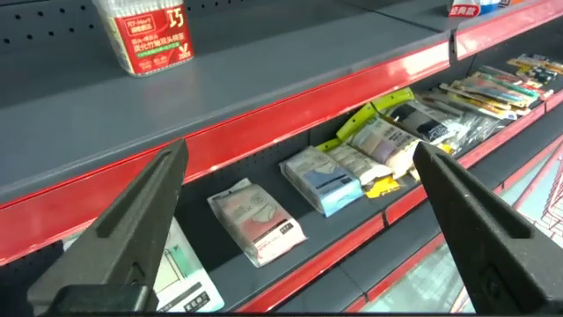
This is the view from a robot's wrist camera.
[INFO] the spot at 427,246 range from camera: 107.1 cm
[INFO] the spot at 271,273 range from camera: 58.8 cm
[INFO] the spot at 498,286 range from camera: 8.1 cm
[INFO] the spot at 301,114 range from camera: 31.6 cm
[INFO] the spot at 259,167 range from camera: 82.1 cm
[INFO] the spot at 66,213 range from camera: 23.1 cm
[INFO] sensor-to-spot at 424,243 distance: 107.0 cm
